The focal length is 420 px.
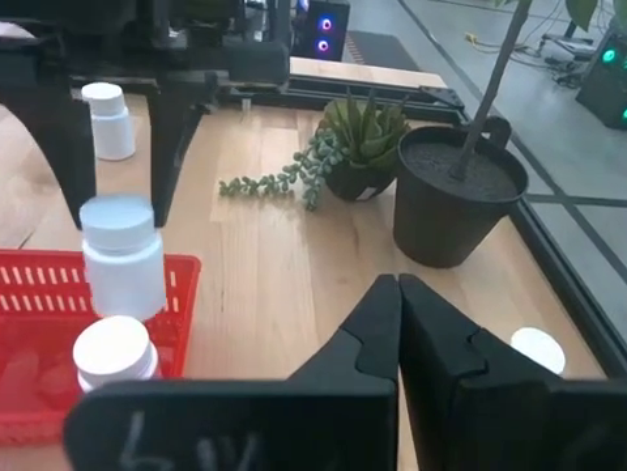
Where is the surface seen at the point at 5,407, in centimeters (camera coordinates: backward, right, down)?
(-27.6, -18.7, 10.5)

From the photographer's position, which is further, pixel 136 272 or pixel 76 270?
pixel 76 270

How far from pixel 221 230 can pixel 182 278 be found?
108 mm

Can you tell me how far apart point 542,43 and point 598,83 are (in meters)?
0.92

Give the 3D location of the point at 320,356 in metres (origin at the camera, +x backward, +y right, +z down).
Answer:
(-0.066, 0.001, 0.019)

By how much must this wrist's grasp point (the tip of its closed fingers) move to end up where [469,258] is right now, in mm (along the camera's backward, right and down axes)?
(-313, 139, 5)

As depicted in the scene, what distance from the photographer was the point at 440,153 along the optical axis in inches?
15.87

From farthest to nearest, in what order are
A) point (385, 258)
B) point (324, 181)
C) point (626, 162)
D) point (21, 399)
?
point (626, 162) → point (324, 181) → point (385, 258) → point (21, 399)

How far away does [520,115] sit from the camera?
2.89 meters

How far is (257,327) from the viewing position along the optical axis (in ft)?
1.11

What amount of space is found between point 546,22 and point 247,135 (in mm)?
4552

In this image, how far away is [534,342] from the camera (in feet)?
0.88

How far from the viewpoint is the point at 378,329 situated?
0.249 ft

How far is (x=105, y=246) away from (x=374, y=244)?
0.845 ft

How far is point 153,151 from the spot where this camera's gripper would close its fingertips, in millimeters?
179

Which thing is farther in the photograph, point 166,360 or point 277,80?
point 166,360

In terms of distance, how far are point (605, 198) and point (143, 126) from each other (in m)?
2.49

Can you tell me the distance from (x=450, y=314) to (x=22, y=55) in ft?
0.72

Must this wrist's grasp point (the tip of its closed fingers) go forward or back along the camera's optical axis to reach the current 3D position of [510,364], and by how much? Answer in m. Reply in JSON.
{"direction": "back", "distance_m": 0.046}

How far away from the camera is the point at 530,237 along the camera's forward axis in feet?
1.45

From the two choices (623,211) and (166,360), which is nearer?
(166,360)

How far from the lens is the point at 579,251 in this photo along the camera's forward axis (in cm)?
184.8

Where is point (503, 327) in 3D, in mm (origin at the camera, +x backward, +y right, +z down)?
(-361, 168, 82)

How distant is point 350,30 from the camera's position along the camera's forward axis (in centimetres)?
354.6

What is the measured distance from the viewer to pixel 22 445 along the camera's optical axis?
262mm

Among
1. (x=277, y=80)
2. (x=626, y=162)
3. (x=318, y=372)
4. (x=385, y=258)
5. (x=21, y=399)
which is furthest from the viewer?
(x=626, y=162)

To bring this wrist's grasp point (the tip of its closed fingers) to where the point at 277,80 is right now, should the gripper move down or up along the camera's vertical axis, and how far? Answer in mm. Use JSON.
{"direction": "up", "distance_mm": 101}
